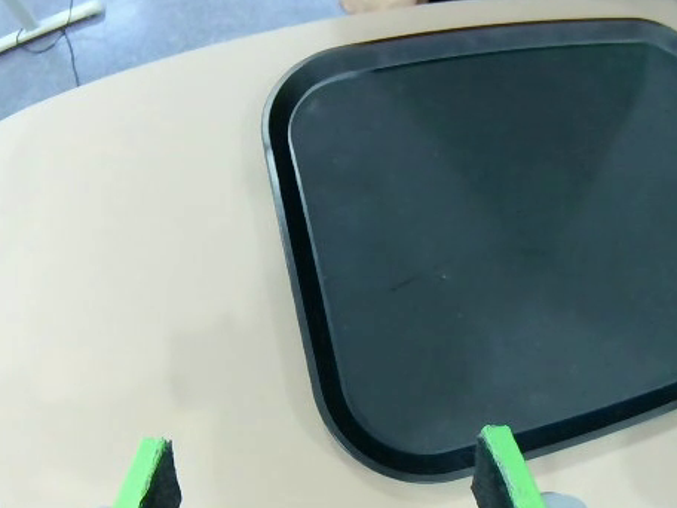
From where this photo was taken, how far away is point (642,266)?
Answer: 0.288 metres
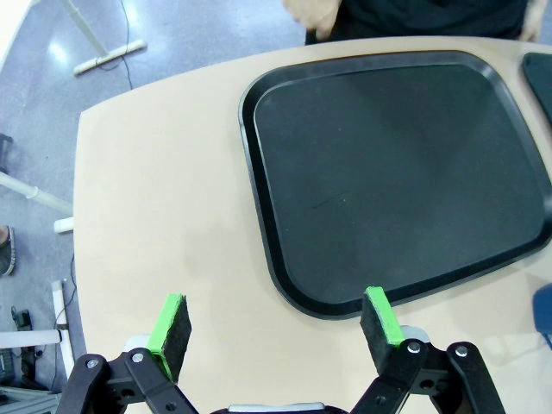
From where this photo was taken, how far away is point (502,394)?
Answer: 0.227 metres
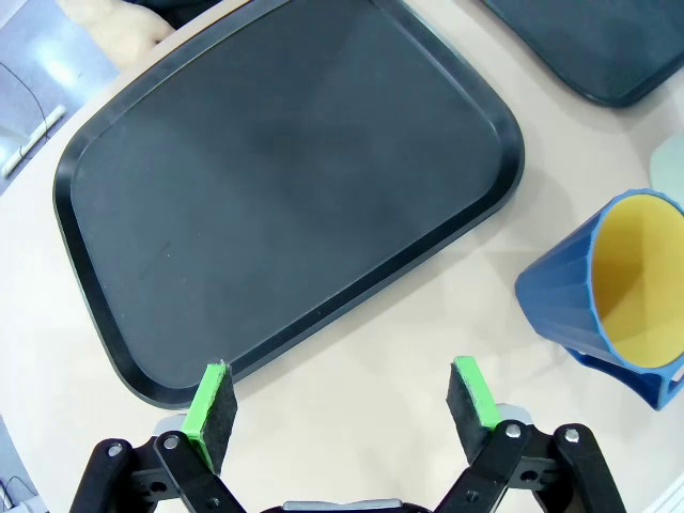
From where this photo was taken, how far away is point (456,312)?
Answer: 0.243 metres
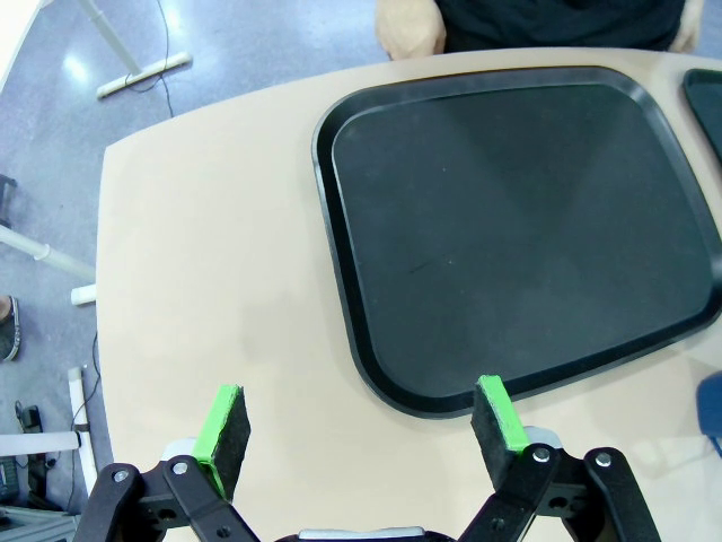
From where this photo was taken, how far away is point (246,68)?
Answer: 1.430 metres
